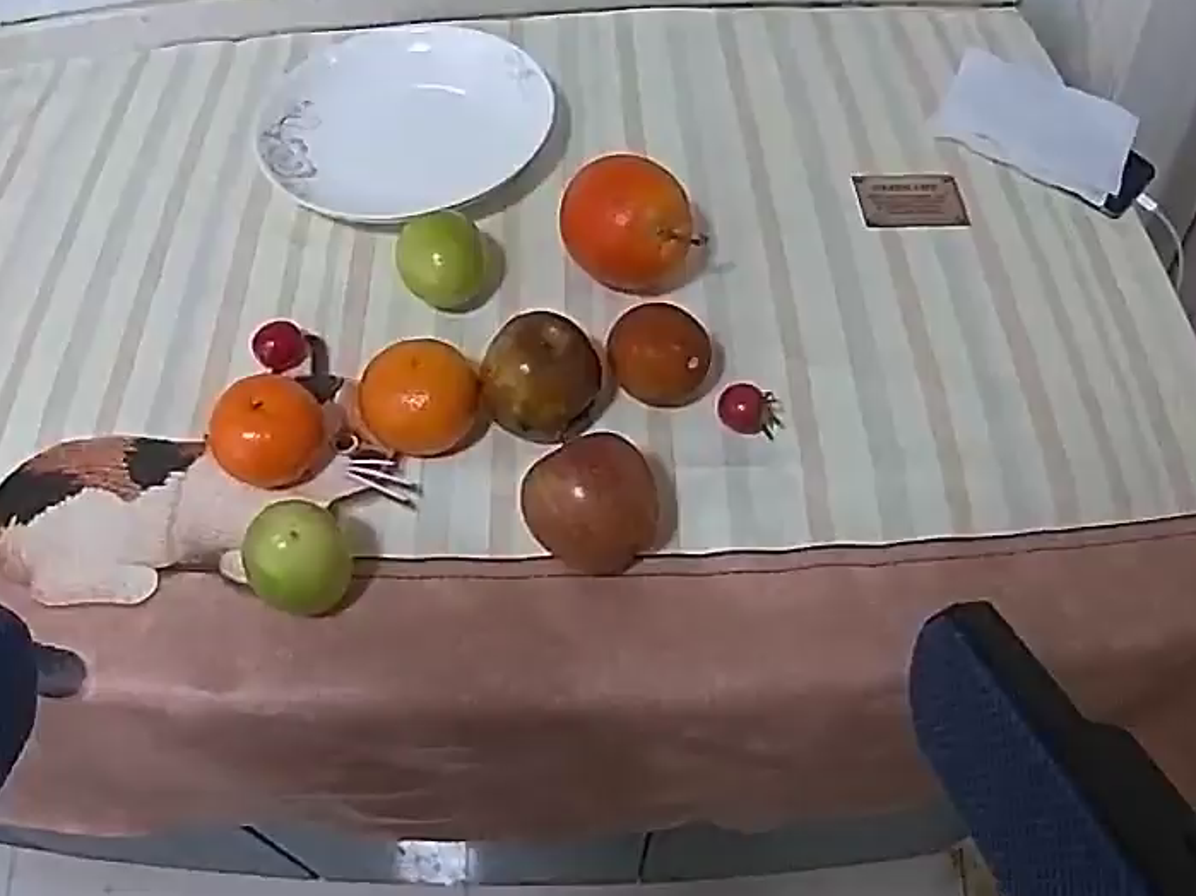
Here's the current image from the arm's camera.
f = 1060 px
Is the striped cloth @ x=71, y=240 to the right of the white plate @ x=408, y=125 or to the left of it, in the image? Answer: Left.
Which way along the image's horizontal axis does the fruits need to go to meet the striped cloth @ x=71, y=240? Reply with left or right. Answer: Left.
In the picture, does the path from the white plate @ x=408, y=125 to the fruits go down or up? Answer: Down.
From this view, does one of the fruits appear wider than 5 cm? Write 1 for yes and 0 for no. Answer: 1
